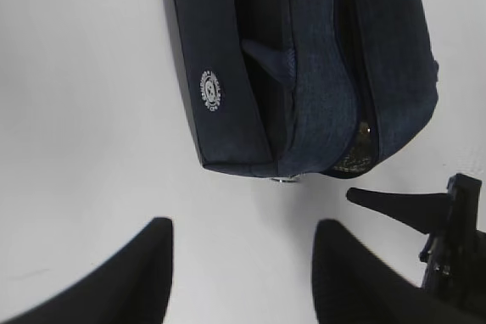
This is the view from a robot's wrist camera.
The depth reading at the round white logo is 32 centimetres.
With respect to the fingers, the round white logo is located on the left.
